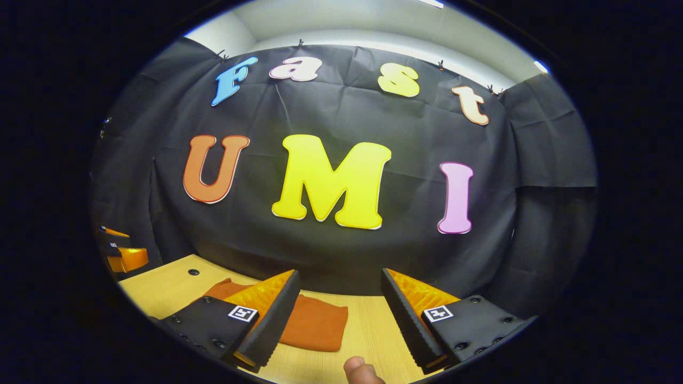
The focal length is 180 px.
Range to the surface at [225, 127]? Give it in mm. 534 millimeters
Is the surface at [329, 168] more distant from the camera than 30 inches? no
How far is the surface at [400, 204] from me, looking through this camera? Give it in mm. 496 millimeters
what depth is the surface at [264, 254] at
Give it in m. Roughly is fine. 0.53 meters
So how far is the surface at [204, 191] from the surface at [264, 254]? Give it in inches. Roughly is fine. 15 inches
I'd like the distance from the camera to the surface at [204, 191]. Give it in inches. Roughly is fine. 21 inches
